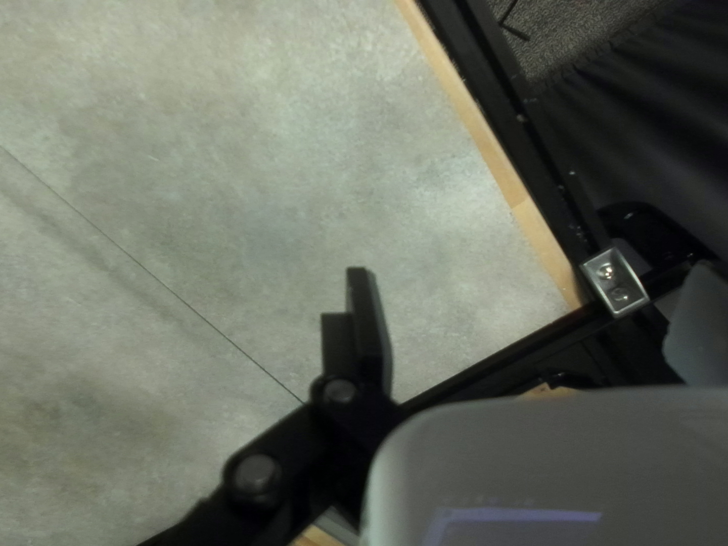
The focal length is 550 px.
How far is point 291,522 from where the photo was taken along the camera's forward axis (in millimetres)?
98

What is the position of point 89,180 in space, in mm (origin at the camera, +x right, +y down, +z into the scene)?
(-123, -42, 237)

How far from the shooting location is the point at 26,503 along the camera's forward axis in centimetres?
36.2

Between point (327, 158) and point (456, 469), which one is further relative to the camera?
point (327, 158)

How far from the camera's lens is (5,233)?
24.7cm

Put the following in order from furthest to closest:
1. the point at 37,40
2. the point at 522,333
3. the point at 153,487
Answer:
1. the point at 153,487
2. the point at 522,333
3. the point at 37,40

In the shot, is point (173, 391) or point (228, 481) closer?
point (228, 481)

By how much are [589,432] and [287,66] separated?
0.617 ft

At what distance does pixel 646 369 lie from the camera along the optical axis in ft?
0.90

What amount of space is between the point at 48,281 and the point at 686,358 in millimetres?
270

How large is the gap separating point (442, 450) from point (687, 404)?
38 millimetres

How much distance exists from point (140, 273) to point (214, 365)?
0.07 meters

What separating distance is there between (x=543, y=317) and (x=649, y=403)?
0.769 ft

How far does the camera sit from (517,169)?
0.26m

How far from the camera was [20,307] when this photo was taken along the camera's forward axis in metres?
0.27

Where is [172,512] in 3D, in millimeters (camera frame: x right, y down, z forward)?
(-140, 175, 389)

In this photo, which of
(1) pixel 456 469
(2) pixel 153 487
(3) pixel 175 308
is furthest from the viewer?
(2) pixel 153 487

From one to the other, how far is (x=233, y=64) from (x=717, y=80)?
2.630ft

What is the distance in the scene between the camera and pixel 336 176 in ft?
0.82

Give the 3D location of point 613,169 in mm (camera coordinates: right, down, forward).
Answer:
(359, -149, 813)

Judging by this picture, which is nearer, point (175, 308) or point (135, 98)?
point (135, 98)

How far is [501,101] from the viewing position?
242 millimetres

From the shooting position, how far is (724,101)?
2.456 feet
